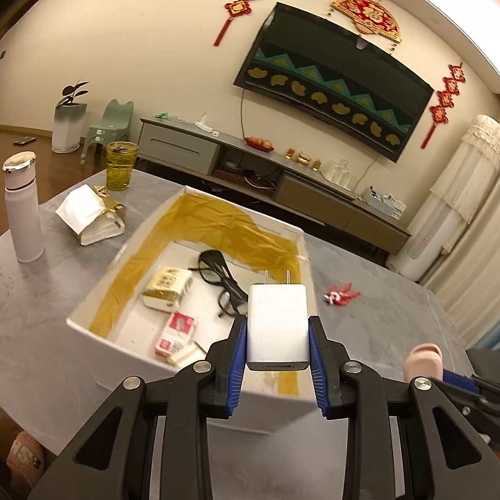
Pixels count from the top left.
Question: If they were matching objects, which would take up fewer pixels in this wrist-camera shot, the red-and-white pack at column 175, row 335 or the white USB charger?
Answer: the red-and-white pack

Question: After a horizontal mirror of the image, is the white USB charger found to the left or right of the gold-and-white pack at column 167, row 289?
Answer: left

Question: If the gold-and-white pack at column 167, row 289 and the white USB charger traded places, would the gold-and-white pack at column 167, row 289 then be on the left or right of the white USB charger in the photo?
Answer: right

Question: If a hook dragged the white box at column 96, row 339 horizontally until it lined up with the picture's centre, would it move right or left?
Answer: right

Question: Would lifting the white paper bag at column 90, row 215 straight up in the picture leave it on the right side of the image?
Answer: no

